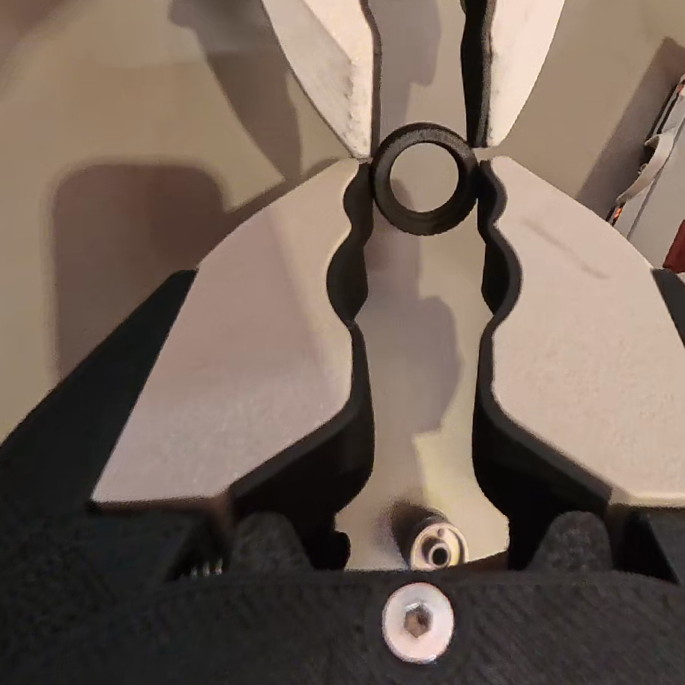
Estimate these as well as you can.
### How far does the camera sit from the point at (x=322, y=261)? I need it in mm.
96 mm.

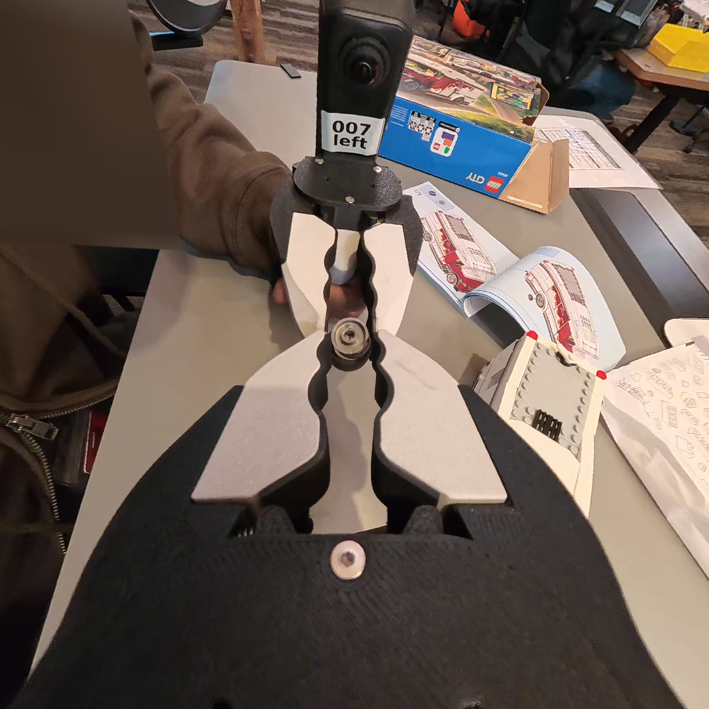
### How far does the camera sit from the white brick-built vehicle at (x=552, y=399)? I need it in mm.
206 mm.

